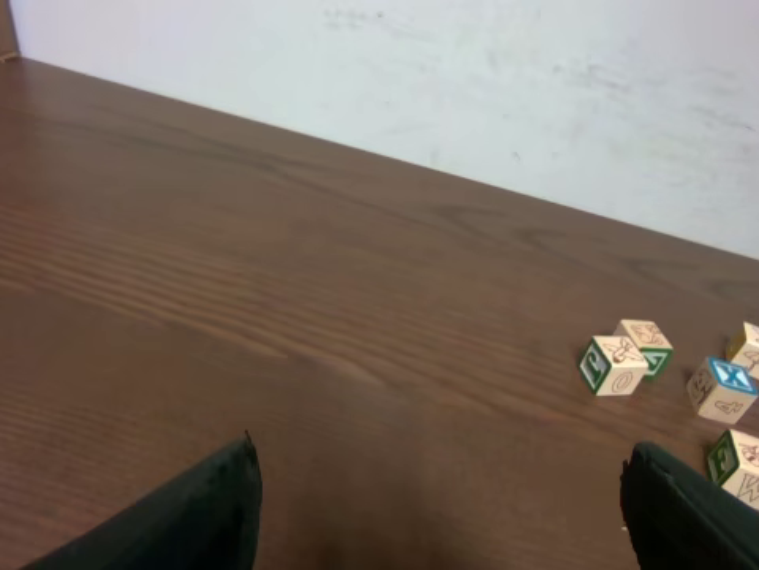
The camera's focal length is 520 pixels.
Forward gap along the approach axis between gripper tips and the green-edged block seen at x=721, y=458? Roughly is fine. 16 cm
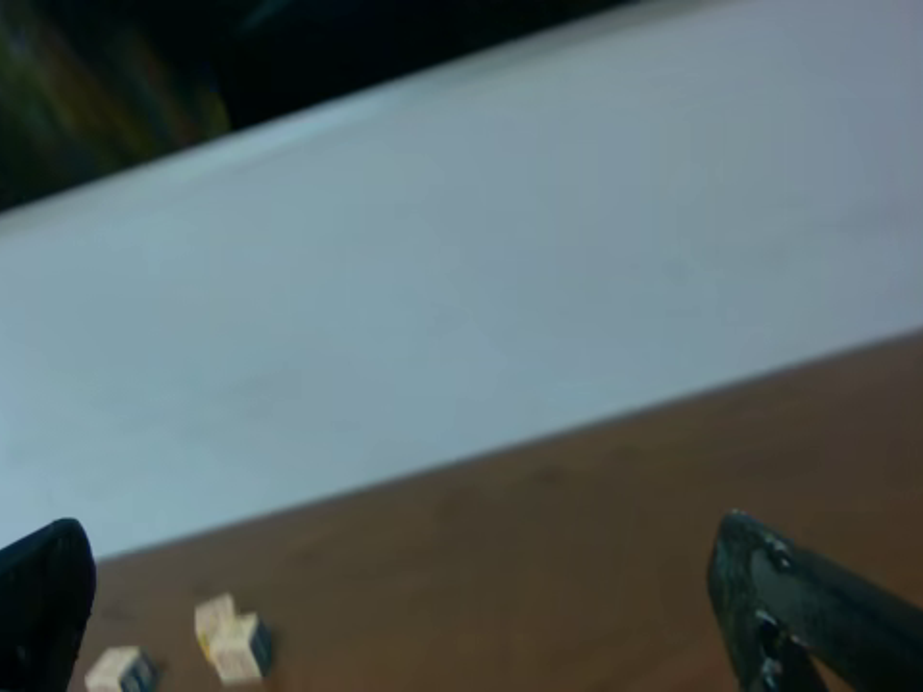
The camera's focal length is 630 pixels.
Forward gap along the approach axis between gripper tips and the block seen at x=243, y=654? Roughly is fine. 23 cm
